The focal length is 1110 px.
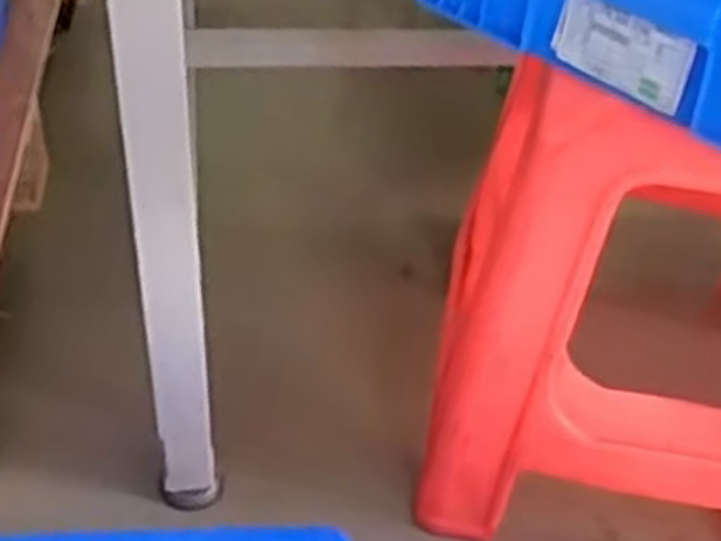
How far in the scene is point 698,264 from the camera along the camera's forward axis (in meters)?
1.176

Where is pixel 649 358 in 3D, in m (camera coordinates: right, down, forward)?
(0.334, 0.101, 1.264)

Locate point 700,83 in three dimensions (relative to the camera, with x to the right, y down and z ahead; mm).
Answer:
(182, -100, 580)

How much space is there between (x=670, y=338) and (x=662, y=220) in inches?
5.34

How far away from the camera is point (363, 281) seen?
3.716 ft

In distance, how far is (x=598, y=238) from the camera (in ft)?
2.384

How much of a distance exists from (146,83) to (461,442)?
1.292ft

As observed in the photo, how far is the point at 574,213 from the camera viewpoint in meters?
0.719

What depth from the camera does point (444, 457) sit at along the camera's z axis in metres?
0.891

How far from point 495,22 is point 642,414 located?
335 mm

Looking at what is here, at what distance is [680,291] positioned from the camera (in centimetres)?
121.0

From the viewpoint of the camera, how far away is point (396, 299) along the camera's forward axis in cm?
111.5

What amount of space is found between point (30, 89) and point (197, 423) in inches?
18.48

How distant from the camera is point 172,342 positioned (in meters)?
0.798

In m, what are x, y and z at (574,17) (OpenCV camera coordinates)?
(0.123, -0.144, 0.622)

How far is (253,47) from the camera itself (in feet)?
3.917

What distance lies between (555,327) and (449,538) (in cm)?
23.4
